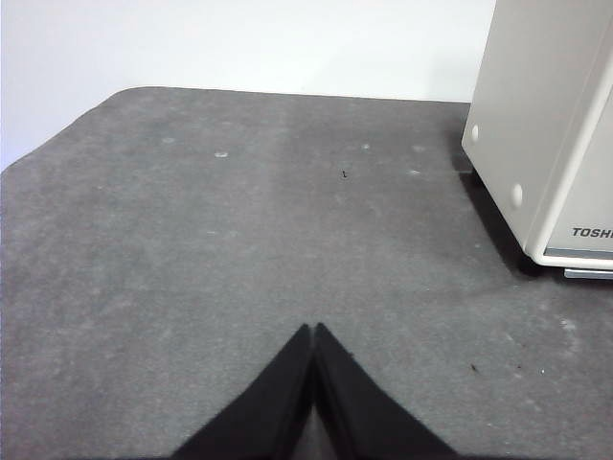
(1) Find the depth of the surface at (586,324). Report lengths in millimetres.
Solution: Somewhere near 294mm.
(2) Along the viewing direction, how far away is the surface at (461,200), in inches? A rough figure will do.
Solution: 17in from the camera.
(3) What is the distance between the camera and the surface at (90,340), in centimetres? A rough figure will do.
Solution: Around 26cm.
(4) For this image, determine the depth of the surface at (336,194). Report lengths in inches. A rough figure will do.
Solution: 17in from the camera.
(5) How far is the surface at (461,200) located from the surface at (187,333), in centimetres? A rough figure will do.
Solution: Best guess: 29cm.
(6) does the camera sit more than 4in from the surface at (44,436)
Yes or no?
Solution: yes
